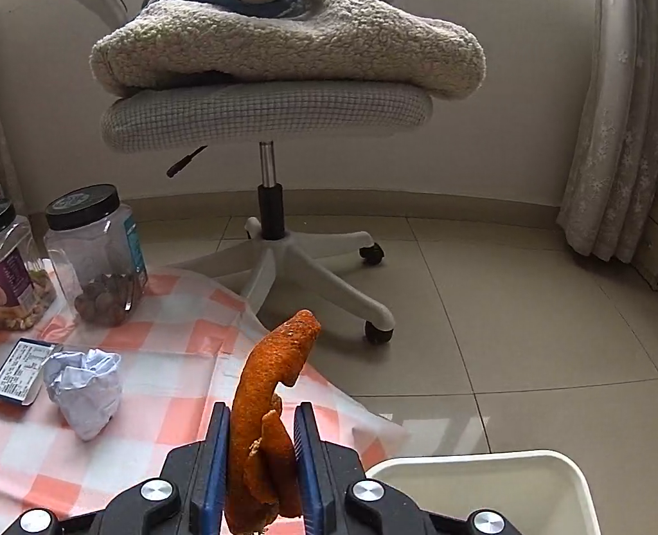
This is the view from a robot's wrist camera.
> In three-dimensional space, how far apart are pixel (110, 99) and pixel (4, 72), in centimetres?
~47.5 centimetres
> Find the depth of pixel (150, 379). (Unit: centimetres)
~36.4 centimetres
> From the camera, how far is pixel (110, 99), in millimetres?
~1076 millimetres
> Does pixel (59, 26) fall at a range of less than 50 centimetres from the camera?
No
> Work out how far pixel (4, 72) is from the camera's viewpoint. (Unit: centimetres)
~93.1 centimetres
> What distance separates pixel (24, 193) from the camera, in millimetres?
~1178 millimetres
